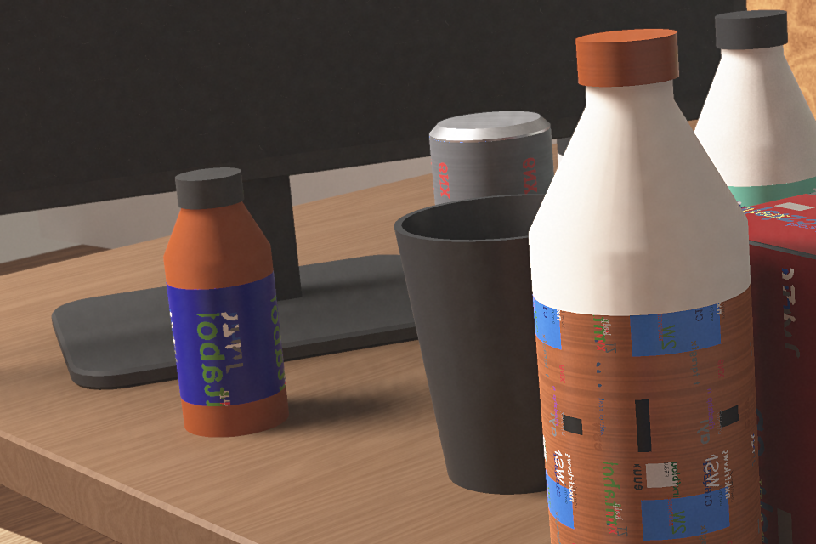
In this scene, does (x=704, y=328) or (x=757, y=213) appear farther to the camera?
(x=757, y=213)

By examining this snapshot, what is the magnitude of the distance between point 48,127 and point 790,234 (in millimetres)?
482

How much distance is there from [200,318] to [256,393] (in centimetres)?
4.3

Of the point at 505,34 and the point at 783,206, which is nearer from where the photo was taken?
the point at 783,206

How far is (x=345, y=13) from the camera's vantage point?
0.95 m

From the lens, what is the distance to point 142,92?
925 mm

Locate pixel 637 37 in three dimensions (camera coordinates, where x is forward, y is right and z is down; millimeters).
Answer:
(507, 67, -69)

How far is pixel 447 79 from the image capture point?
0.97 meters

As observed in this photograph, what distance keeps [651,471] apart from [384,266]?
1.764 ft

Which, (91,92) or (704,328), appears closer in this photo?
(704,328)

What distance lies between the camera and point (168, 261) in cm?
77.7

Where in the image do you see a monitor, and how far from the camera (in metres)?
(276, 120), 0.948 metres

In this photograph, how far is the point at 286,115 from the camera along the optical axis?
0.95 metres

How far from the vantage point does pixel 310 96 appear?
95.1 cm

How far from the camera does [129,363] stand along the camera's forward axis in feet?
2.89

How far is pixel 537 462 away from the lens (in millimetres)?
680

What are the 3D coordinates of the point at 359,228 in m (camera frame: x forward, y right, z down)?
(1.200, -0.033, -0.030)

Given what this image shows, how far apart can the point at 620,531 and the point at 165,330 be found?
0.47 m
